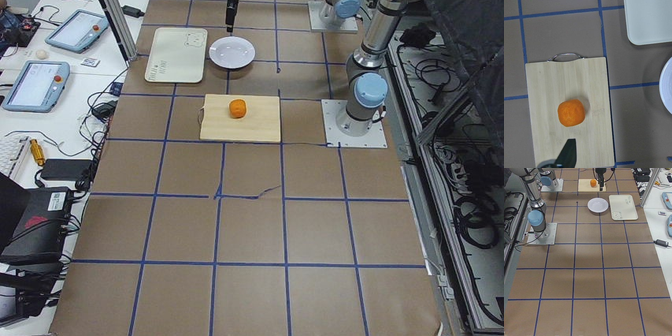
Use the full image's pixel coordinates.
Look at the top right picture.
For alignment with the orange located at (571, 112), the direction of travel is left.
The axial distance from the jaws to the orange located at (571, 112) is 26.6 cm.
